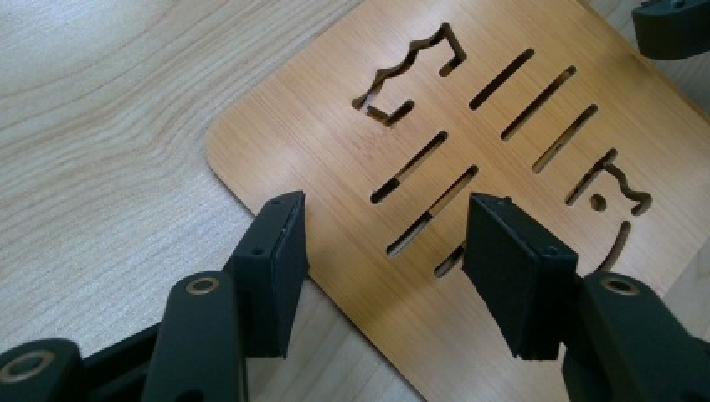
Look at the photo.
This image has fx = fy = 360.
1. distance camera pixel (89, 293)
9.8 cm
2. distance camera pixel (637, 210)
13.4 cm
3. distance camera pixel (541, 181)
12.2 cm
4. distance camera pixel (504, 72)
13.2 cm
